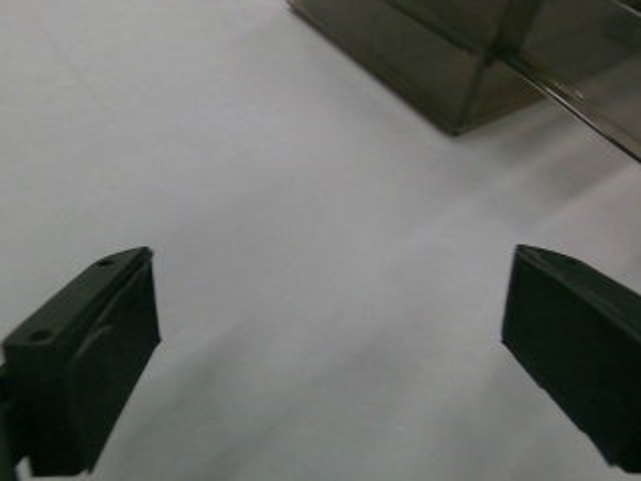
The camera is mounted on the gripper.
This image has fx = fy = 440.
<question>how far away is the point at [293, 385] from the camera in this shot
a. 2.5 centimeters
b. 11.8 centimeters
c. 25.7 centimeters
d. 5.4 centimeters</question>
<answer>b. 11.8 centimeters</answer>
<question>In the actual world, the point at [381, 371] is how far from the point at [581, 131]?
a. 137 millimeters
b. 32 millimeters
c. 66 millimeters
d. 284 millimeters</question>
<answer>a. 137 millimeters</answer>
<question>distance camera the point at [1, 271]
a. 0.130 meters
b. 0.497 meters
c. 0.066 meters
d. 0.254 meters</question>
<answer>a. 0.130 meters</answer>
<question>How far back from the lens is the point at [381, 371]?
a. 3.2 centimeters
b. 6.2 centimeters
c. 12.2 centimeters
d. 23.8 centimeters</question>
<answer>c. 12.2 centimeters</answer>
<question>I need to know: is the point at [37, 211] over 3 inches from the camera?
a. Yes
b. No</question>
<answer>a. Yes</answer>
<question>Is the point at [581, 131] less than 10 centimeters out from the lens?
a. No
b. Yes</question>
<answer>a. No</answer>
